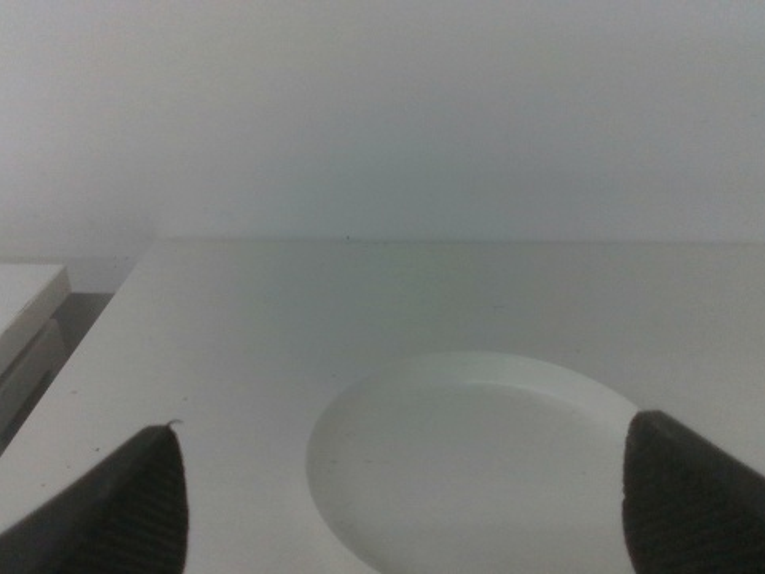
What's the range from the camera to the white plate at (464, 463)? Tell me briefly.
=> Measured from the camera, the white plate at (464, 463) is 38.0 centimetres away.
